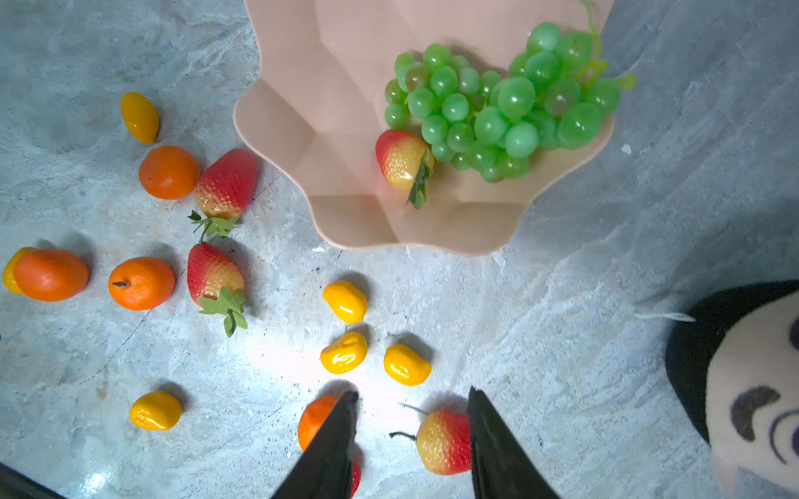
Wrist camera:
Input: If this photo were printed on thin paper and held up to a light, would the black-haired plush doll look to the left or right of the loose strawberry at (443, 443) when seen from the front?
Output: right
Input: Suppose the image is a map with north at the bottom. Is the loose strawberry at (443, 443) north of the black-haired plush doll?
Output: yes
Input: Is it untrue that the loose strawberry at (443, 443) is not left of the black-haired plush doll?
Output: yes
